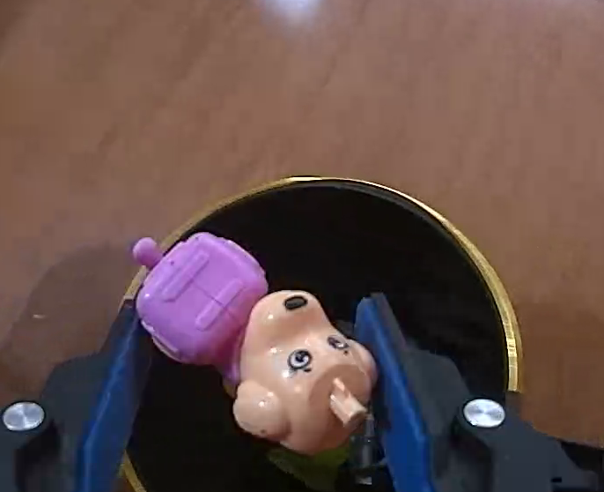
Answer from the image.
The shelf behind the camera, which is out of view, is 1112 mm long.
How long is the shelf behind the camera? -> 1112 mm
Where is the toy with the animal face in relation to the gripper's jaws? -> The toy is between the gripper's two jaws.
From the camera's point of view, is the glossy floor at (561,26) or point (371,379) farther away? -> The glossy floor at (561,26).
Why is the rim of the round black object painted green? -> The rim isn't green; it is gold.
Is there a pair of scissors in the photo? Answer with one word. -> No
